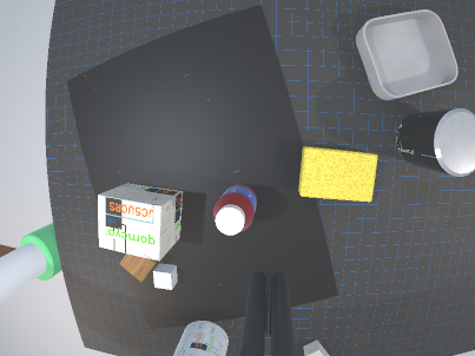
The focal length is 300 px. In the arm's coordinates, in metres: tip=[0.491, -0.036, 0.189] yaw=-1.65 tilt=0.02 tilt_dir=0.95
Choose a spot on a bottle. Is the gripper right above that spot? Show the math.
Bottle: at (235, 209)
Where the gripper would land: (272, 187)
Error right in the image ≈ -0.038 m
Error up in the image ≈ -0.005 m
Image right, in the arm's axes = (cos(yaw), sin(yaw)) = (cos(-1.65), sin(-1.65)) = (-0.079, -0.997)
Image up, in the arm's axes = (-sin(yaw), cos(yaw)) = (0.997, -0.079)
Move = error right × image right + error up × image up = -0.038 × (-0.079, -0.997) + (-0.005) × (0.997, -0.079) = (-0.002, 0.038) m
New position = tip + move = (0.491, -0.036) + (-0.002, 0.038) = (0.489, 0.002) m
Distance to move = √((-0.002)² + 0.038²) = 0.038 m
Lined up (within 0.02 m)? 0.038 ≥ 0.02, so no
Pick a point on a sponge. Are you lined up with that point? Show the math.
Sponge: at (337, 173)
Where the gripper would land: (272, 187)
Error right in the image ≈ 0.078 m
Error up in the image ≈ 0.024 m
Image right, in the arm's axes = (cos(yaw), sin(yaw)) = (cos(-1.65), sin(-1.65)) = (-0.079, -0.997)
Image up, in the arm's axes = (-sin(yaw), cos(yaw)) = (0.997, -0.079)
Move = error right × image right + error up × image up = 0.078 × (-0.079, -0.997) + 0.024 × (0.997, -0.079) = (0.018, -0.080) m
New position = tip + move = (0.491, -0.036) + (0.018, -0.080) = (0.509, -0.116) m
Distance to move = √(0.018² + (-0.080)²) = 0.082 m
Lined up (within 0.02 m)? 0.082 ≥ 0.02, so no
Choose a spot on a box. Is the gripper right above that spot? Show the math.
Box: at (139, 219)
Where the gripper would land: (272, 187)
Error right in the image ≈ -0.150 m
Error up in the image ≈ -0.024 m
Image right, in the arm's axes = (cos(yaw), sin(yaw)) = (cos(-1.65), sin(-1.65)) = (-0.079, -0.997)
Image up, in the arm's axes = (-sin(yaw), cos(yaw)) = (0.997, -0.079)
Move = error right × image right + error up × image up = -0.150 × (-0.079, -0.997) + (-0.024) × (0.997, -0.079) = (-0.012, 0.151) m
New position = tip + move = (0.491, -0.036) + (-0.012, 0.151) = (0.479, 0.115) m
Distance to move = √((-0.012)² + 0.151²) = 0.151 m
Lined up (within 0.02 m)? 0.151 ≥ 0.02, so no
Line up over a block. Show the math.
Block: at (165, 276)
Where the gripper would land: (272, 187)
Error right in the image ≈ -0.148 m
Error up in the image ≈ -0.125 m
Image right, in the arm's axes = (cos(yaw), sin(yaw)) = (cos(-1.65), sin(-1.65)) = (-0.079, -0.997)
Image up, in the arm's axes = (-sin(yaw), cos(yaw)) = (0.997, -0.079)
Move = error right × image right + error up × image up = -0.148 × (-0.079, -0.997) + (-0.125) × (0.997, -0.079) = (-0.113, 0.157) m
New position = tip + move = (0.491, -0.036) + (-0.113, 0.157) = (0.378, 0.121) m
Distance to move = √((-0.113)² + 0.157²) = 0.193 m
Lined up before the move (within 0.02 m)? 0.193 ≥ 0.02, so no
